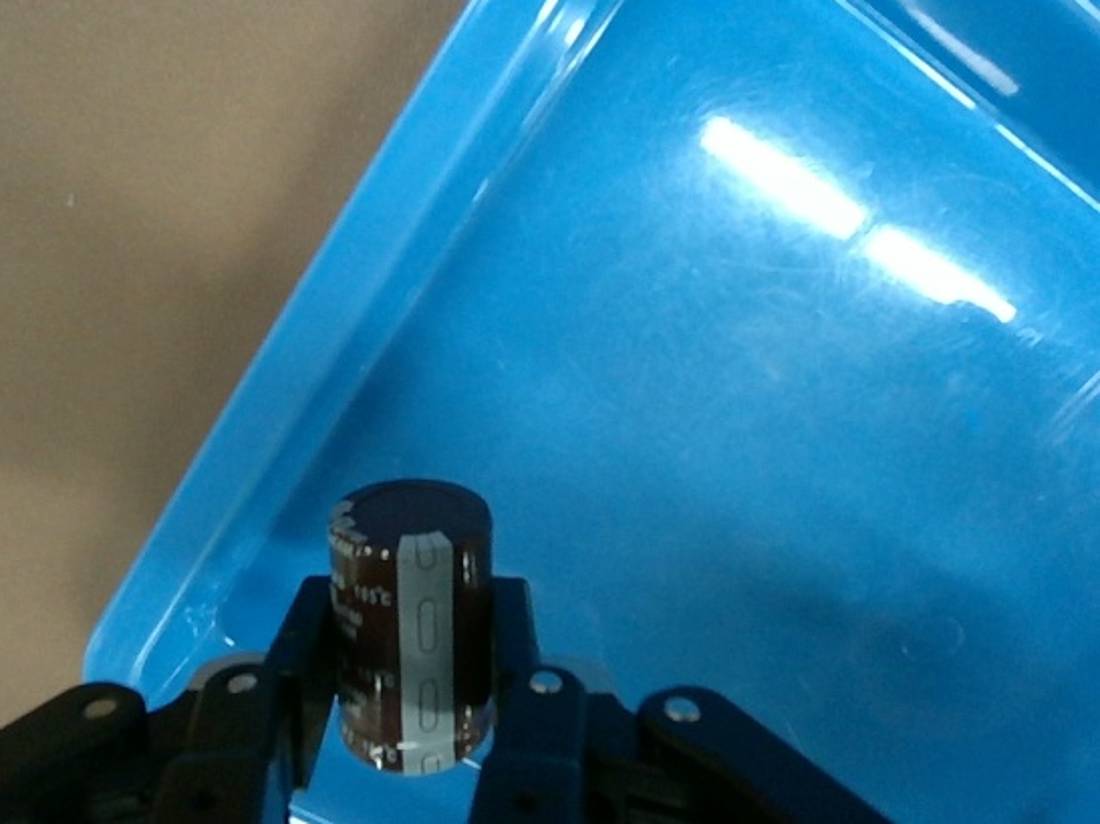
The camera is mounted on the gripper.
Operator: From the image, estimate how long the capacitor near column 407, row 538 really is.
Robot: 5 cm.
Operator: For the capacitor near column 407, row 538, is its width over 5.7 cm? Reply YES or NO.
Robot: NO.
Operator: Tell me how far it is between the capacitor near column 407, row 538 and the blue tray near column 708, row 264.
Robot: 9 cm.
